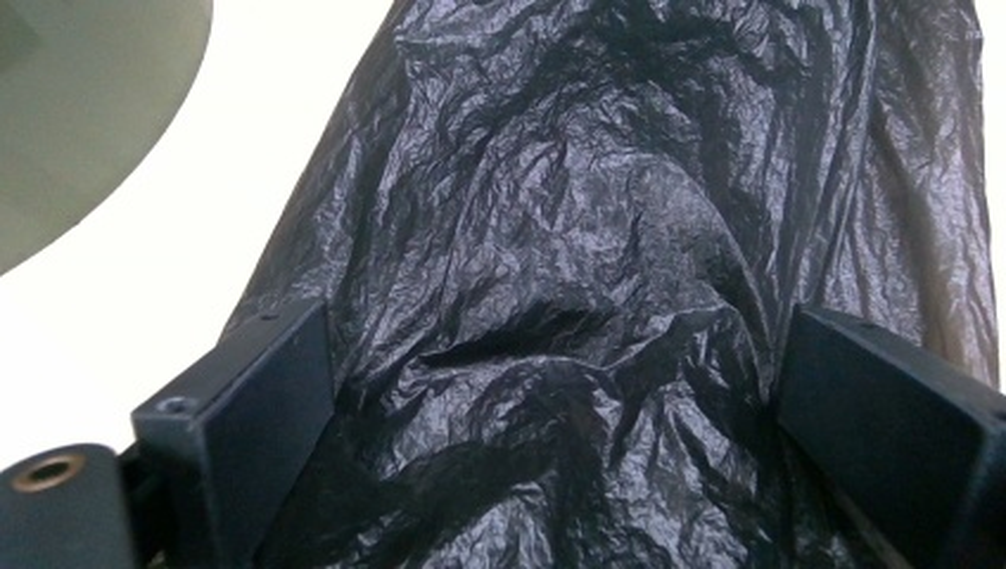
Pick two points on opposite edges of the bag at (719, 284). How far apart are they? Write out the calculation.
Real size ≈ 14.1 cm
Edges: (247, 284), (992, 284)
Apparent size = 992 - 247 = 745 px
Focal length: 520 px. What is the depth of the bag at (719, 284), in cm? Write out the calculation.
Distance from the camera = focal length · real size / apparent size = 520 · 14.1 / 745 = 9.8 cm
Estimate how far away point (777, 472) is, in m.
0.09
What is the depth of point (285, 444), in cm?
7.6
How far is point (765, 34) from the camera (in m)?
0.13
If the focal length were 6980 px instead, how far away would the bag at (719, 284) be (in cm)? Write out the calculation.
Distance from the camera = focal length · real size / apparent size = 6980 · 14.1 / 745 = 132.1 cm
